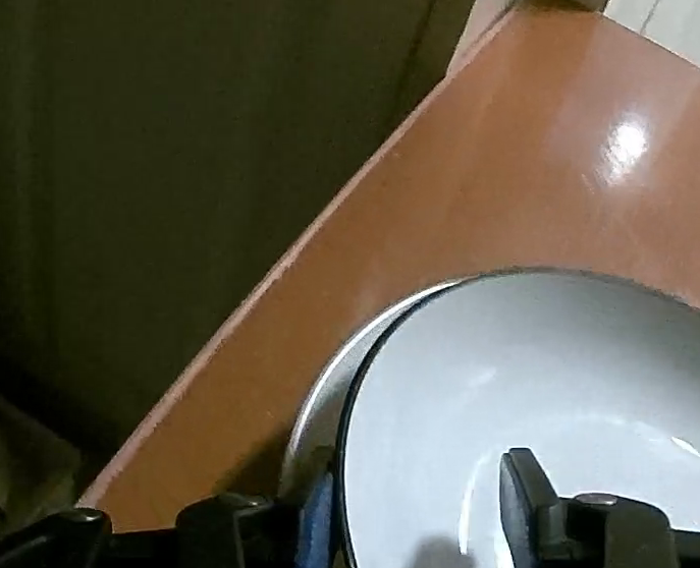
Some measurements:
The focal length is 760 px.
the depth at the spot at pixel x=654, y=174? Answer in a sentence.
The depth of the spot at pixel x=654, y=174 is 0.321 m.

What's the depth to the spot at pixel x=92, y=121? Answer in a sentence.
From the lens, the spot at pixel x=92, y=121 is about 0.460 m away.

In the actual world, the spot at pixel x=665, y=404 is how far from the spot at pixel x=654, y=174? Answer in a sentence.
As the crow flies, the spot at pixel x=665, y=404 to the spot at pixel x=654, y=174 is 0.155 m.

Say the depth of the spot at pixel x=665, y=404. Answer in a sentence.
The spot at pixel x=665, y=404 has a depth from the camera of 0.200 m.

